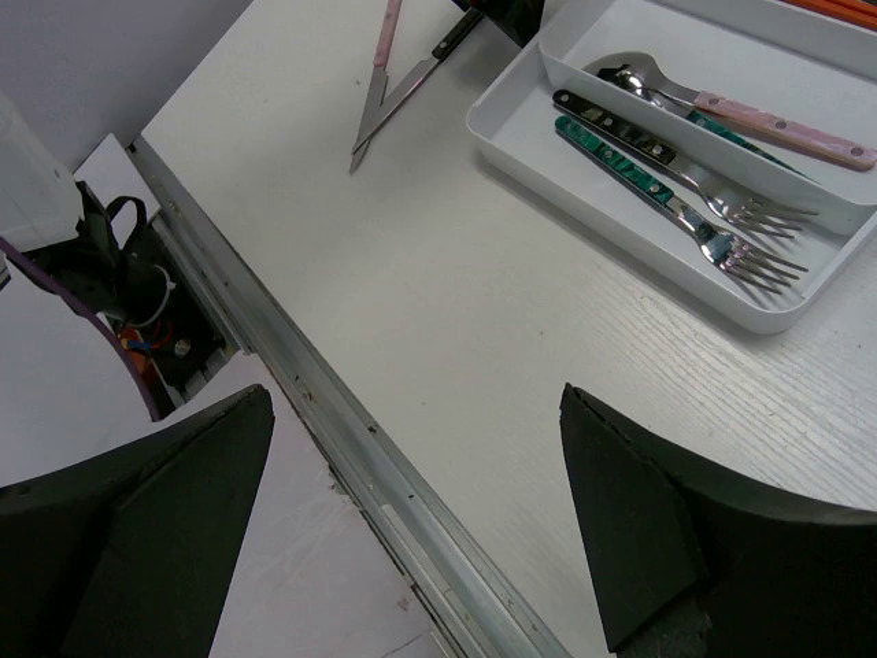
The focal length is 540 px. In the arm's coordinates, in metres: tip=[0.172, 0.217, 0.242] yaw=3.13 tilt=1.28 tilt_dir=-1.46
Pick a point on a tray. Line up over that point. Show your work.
Tray: pixel (510, 122)
Going straight down, the gripper lands at: (568, 481)
Gap right in the picture ≈ -0.021 m
Gap up in the picture ≈ 0.288 m
Picture right, in the arm's axes = (cos(yaw), sin(yaw)) = (cos(3.13), sin(3.13)) = (-1.000, 0.012)
Picture up, in the arm's axes = (-sin(yaw), cos(yaw)) = (-0.012, -1.000)
Move = gap right × picture right + gap up × picture up = -0.021 × (-1.000, 0.012) + 0.288 × (-0.012, -1.000) = (0.018, -0.288) m
Target = tip + move = (0.172, 0.217) + (0.018, -0.288) = (0.190, -0.071) m
Length of the move = √(0.018² + (-0.288)²) = 0.289 m
Lined up before the move (within 0.02 m)? 0.289 ≥ 0.02, so no
